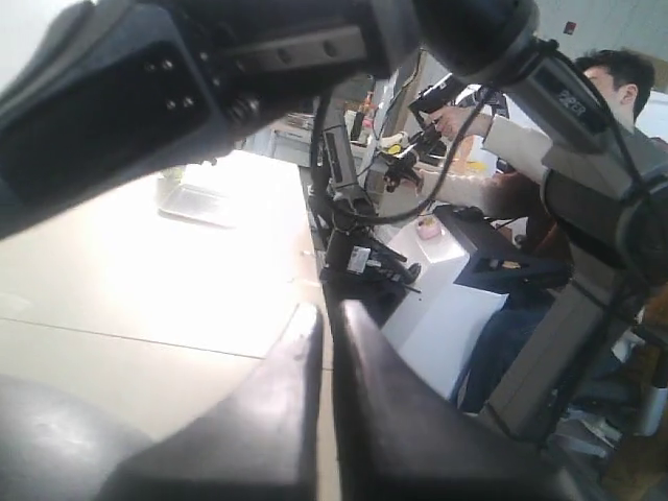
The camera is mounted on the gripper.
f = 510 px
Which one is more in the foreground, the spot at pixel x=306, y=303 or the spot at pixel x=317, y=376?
The spot at pixel x=317, y=376.
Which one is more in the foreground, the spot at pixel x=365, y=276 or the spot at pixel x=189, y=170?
The spot at pixel x=365, y=276.
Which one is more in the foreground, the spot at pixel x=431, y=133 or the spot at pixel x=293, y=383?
The spot at pixel x=293, y=383.
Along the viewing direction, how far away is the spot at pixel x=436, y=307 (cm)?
~101.0 centimetres.
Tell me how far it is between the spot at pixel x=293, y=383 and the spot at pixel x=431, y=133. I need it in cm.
~103.3 centimetres.
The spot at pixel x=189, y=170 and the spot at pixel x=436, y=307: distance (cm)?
~69.7 centimetres.
